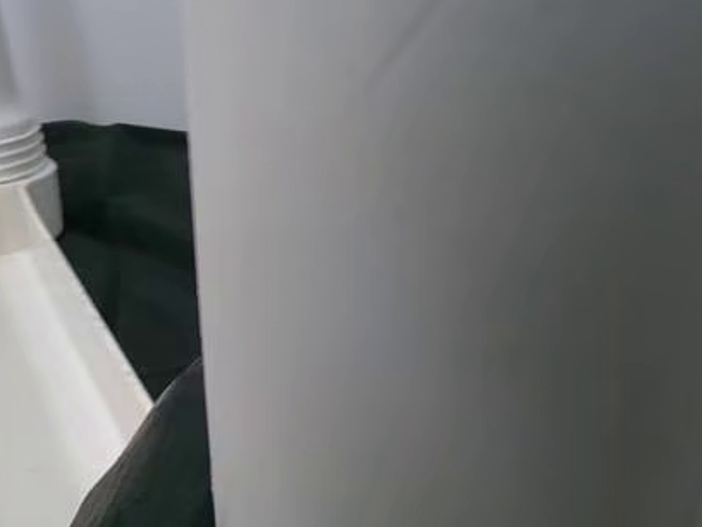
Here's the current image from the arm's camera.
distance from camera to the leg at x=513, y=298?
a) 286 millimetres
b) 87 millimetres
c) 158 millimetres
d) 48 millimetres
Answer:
d
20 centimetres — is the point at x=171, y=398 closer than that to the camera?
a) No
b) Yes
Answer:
b
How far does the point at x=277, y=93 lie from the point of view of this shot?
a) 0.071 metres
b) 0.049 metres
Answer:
b
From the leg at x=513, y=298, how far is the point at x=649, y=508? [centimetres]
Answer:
2.2 centimetres
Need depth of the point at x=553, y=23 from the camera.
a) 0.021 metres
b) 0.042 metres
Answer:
b
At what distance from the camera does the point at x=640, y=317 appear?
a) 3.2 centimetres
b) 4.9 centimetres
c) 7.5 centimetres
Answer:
b
